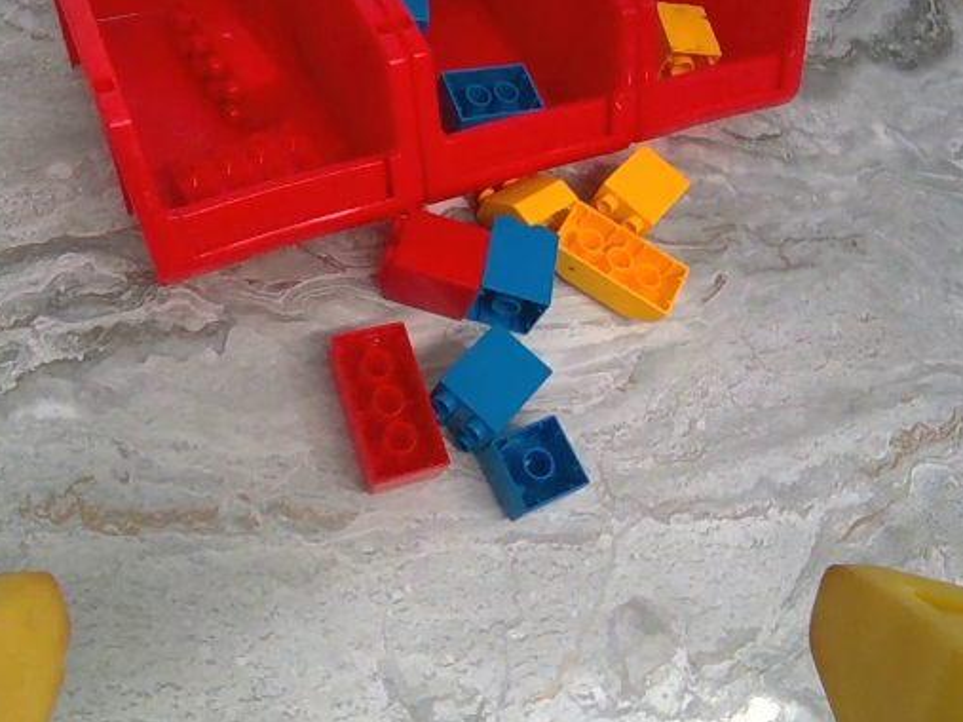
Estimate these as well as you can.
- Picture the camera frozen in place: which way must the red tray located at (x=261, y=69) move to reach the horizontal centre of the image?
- Right.
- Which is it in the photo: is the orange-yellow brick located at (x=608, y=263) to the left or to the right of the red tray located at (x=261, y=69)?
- Right.
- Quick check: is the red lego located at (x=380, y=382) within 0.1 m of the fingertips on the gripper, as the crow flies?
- No.
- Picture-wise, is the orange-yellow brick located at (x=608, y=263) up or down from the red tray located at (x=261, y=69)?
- Down.
